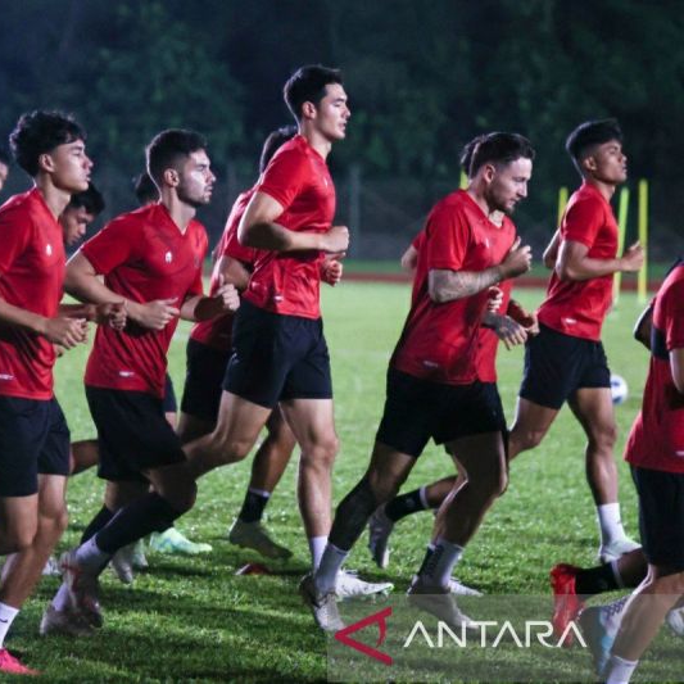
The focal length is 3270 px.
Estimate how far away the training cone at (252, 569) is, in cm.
1597.7
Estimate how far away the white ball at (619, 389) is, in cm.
2945.3
